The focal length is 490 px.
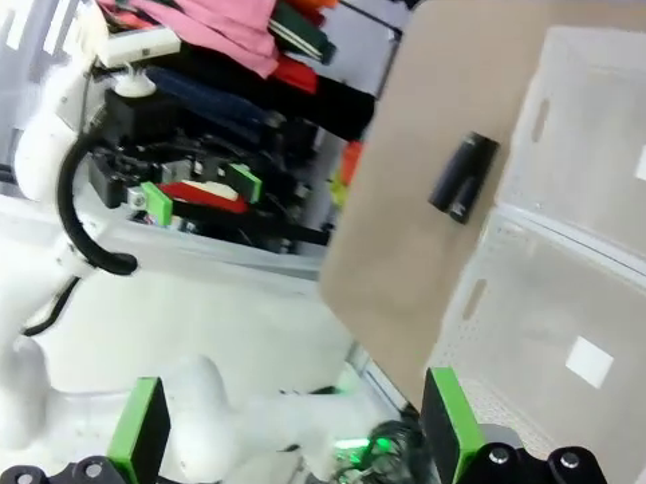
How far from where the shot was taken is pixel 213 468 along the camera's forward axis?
2.357ft

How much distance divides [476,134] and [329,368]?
1.794 metres

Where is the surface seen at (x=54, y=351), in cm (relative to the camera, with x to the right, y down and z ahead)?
(-105.1, 43.5, 167.3)

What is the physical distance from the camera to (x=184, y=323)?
6.133 ft

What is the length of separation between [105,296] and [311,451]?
118.0cm

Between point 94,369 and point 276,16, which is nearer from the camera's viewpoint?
point 276,16

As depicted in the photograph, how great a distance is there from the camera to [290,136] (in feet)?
10.714

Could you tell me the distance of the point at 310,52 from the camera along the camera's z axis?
1.710 meters

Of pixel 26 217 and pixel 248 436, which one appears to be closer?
pixel 248 436

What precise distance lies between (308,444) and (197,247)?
1366 millimetres

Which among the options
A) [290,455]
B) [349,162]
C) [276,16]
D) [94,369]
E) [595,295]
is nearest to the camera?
[595,295]

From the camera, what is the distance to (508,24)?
0.616m

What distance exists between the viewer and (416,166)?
757 millimetres

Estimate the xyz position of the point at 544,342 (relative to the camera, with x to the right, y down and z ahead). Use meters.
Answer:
(0.246, 0.109, 0.490)

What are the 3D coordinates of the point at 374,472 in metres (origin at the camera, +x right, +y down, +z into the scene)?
(0.100, 0.423, 0.823)

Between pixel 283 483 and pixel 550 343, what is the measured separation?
2276 mm

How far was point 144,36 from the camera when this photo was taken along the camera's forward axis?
399 millimetres

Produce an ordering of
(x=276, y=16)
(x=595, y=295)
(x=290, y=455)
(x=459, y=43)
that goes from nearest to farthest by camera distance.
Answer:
(x=595, y=295), (x=459, y=43), (x=276, y=16), (x=290, y=455)

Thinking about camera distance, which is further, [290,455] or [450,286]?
[290,455]

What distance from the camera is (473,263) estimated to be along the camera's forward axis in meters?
0.515

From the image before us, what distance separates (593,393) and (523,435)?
0.286ft

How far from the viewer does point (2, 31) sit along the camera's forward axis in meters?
3.260

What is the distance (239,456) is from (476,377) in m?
0.426
